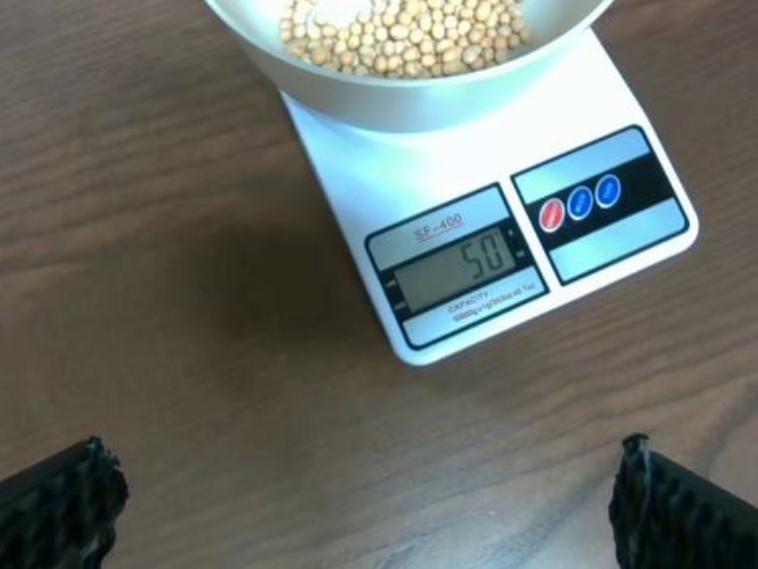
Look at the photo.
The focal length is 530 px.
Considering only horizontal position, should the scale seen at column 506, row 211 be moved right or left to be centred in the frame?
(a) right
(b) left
b
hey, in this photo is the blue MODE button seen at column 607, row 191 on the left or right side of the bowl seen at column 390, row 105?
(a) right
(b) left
a
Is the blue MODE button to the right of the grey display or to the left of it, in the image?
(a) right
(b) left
a
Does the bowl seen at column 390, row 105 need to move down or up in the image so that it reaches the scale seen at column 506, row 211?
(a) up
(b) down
b
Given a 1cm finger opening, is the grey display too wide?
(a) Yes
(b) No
a
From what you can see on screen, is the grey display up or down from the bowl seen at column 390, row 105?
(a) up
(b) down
b
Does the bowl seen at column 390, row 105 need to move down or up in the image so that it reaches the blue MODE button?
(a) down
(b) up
a
